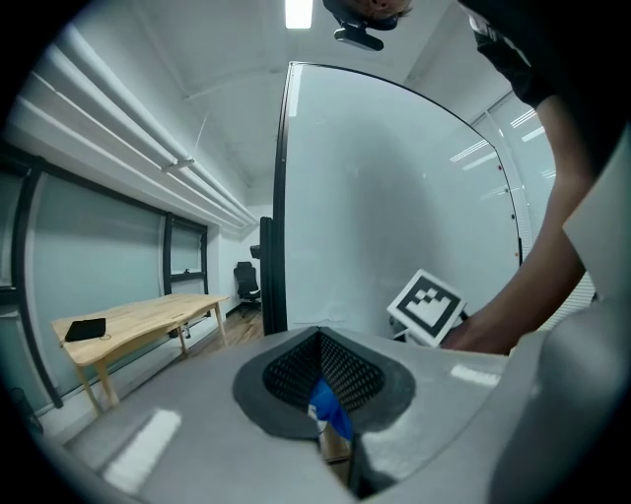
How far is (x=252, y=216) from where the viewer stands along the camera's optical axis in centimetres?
273.8

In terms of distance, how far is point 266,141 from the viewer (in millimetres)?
2048

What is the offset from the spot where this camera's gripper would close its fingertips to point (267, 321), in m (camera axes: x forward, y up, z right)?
(0.112, -0.059, -0.085)

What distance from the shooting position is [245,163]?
2516mm

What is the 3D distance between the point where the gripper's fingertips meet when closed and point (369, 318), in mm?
183

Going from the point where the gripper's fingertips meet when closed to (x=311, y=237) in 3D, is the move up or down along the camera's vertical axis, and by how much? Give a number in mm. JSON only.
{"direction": "up", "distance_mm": 78}

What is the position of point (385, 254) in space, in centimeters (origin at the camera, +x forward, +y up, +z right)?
(25.9, -0.4, 13.0)

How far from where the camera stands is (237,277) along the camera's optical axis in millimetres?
2759

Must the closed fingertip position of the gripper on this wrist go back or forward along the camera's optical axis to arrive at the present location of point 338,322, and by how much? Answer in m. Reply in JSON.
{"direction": "forward", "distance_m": 0.138}

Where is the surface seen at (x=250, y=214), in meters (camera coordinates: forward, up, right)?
(2.639, 0.724, -1.221)

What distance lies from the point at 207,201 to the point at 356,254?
212.4cm

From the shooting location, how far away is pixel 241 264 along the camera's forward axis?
2.81 meters

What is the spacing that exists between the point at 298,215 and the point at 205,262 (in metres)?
2.73

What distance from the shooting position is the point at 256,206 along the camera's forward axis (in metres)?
2.96

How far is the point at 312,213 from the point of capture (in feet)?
0.81

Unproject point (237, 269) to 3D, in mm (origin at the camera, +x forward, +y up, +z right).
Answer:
(2765, -341, -1567)

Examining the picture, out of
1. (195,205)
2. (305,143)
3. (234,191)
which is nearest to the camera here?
(305,143)

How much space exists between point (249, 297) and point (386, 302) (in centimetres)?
302.0

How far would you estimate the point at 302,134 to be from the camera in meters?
0.24

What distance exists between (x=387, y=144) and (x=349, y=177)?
143 mm

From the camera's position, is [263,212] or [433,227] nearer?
[433,227]

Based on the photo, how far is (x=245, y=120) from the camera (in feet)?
5.23

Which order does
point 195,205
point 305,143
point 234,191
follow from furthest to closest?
point 234,191, point 195,205, point 305,143

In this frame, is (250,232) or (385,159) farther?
(250,232)

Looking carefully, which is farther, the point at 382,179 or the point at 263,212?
the point at 263,212

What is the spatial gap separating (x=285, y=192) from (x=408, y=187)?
0.823 ft

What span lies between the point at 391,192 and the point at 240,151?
2937mm
